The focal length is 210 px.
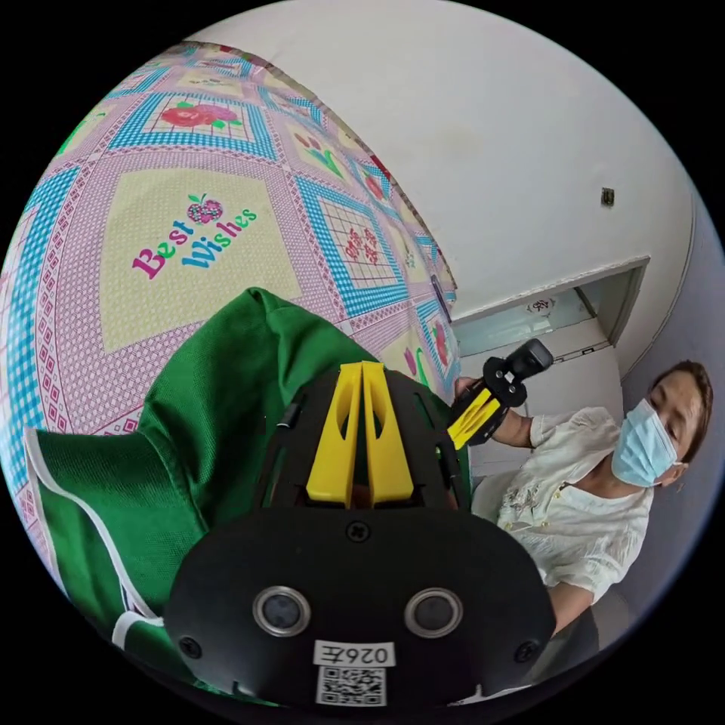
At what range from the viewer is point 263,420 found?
6.41 inches

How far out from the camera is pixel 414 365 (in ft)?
1.428

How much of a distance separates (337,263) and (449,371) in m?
0.521

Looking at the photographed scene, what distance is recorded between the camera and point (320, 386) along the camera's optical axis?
10.2 cm

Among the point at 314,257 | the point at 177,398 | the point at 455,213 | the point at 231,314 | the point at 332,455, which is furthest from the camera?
the point at 455,213

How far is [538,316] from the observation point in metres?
2.215

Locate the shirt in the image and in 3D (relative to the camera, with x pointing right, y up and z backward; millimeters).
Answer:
[226, 393], at (-102, -18, -133)

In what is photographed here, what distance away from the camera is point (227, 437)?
0.406 ft

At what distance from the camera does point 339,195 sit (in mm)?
369

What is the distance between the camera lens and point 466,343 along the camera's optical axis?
9.048 feet

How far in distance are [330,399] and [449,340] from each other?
0.789 metres

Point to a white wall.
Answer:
[491,113]

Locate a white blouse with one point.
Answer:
[574, 521]

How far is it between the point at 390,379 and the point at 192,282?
7.13 inches

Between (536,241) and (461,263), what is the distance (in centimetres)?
46.9

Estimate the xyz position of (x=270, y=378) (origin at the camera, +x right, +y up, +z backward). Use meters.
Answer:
(-0.087, -0.010, -0.178)

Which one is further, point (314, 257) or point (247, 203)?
point (314, 257)

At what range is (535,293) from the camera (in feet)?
3.546

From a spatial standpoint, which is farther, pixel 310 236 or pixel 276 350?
pixel 310 236

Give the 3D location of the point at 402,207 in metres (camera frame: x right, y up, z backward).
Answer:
(0.161, 0.729, -0.790)

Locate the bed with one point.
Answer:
(189, 226)
